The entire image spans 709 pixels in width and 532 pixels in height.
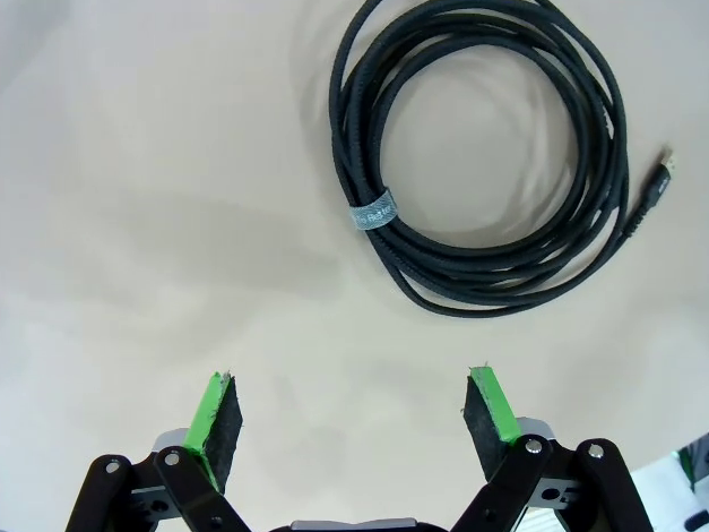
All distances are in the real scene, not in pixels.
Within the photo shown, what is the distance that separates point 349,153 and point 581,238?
0.119 meters

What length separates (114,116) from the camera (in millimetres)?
151

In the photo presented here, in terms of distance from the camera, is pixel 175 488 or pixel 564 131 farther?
pixel 564 131

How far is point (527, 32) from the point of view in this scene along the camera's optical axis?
144 millimetres

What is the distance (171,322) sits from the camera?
0.188 meters

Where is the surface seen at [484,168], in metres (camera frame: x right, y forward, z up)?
(0.058, 0.174, 0.044)

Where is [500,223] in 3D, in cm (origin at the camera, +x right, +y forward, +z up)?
(6.9, 18.5, 2.0)

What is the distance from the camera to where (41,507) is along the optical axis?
245 millimetres

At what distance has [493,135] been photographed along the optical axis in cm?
16.9

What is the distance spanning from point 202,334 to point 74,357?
8.6 centimetres

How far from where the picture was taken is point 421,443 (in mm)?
232

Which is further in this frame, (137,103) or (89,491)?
(137,103)

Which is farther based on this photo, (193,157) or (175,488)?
(193,157)

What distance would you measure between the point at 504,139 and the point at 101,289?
0.207 meters

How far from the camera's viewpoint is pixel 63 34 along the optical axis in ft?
0.433

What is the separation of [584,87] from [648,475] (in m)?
0.579

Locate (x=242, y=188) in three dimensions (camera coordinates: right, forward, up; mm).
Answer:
(-48, 169, 33)

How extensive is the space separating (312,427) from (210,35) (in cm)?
20.4

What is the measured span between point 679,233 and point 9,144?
38.0cm

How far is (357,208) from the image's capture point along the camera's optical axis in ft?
0.529

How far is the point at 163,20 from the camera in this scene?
0.138 metres
